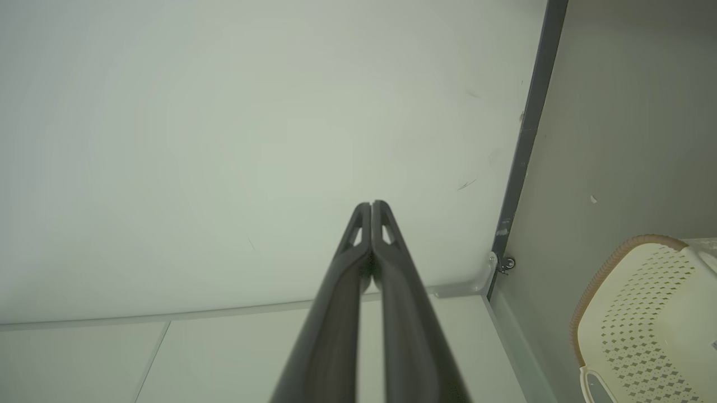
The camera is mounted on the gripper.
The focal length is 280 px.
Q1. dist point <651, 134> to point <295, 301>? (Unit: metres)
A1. 1.046m

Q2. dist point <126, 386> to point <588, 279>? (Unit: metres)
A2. 1.292m

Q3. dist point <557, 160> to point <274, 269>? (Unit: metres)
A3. 0.867m

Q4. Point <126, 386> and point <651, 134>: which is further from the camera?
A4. point <126, 386>

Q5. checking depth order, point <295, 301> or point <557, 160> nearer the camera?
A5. point <557, 160>

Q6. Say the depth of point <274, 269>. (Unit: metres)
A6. 0.928m

